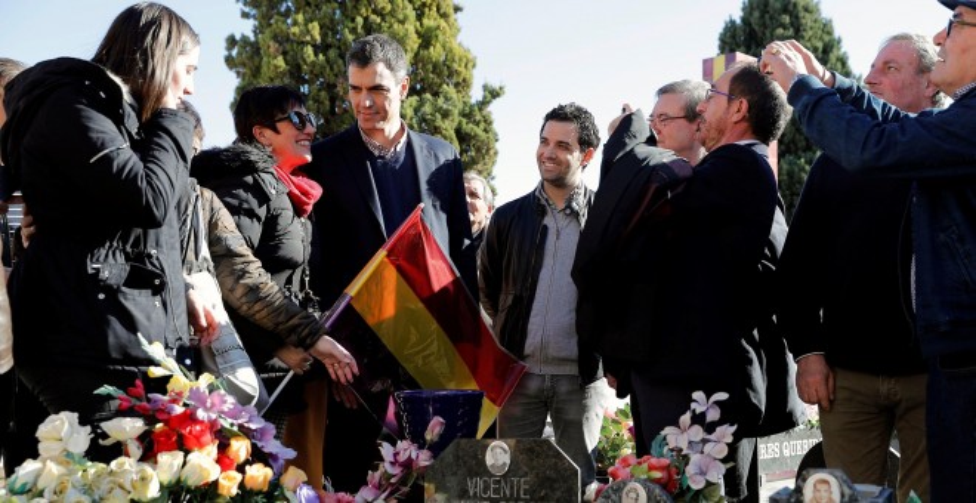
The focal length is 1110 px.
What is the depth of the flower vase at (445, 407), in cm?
304.1
